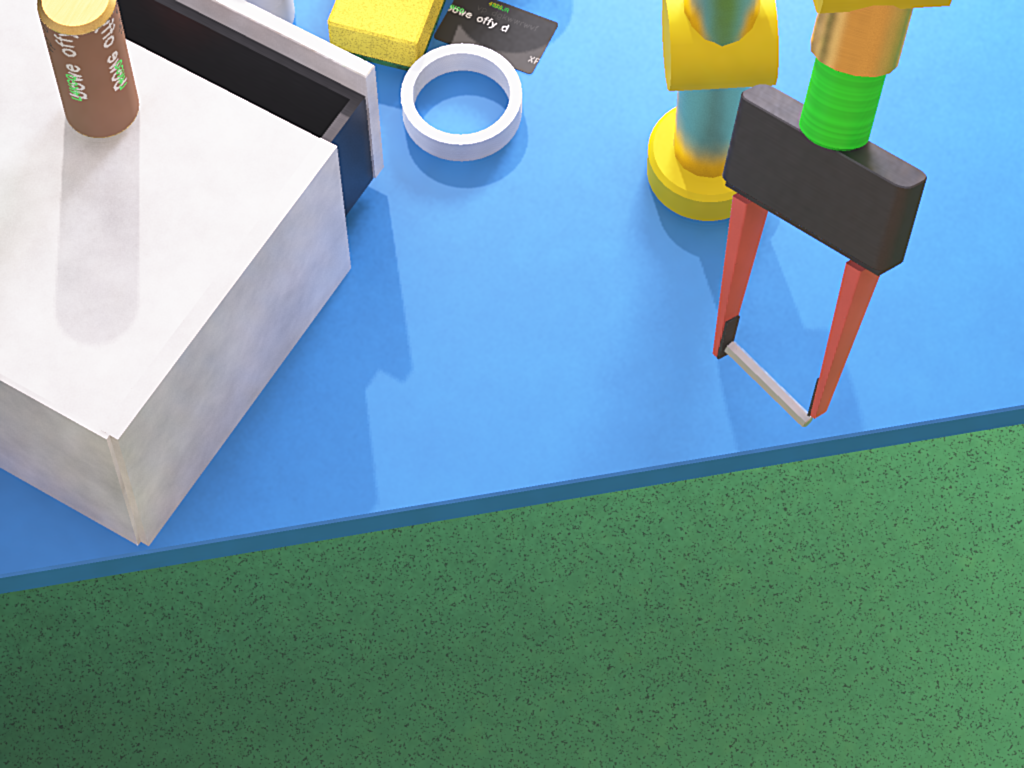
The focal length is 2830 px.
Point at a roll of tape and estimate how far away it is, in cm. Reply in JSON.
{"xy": [460, 62], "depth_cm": 221.8}
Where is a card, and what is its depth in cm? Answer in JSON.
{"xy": [498, 30], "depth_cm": 224.4}
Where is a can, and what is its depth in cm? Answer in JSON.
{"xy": [90, 64], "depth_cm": 191.6}
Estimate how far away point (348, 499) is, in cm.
205.2
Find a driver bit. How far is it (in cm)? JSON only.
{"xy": [768, 384], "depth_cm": 183.6}
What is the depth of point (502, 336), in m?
2.114
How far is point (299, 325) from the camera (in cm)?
210.1
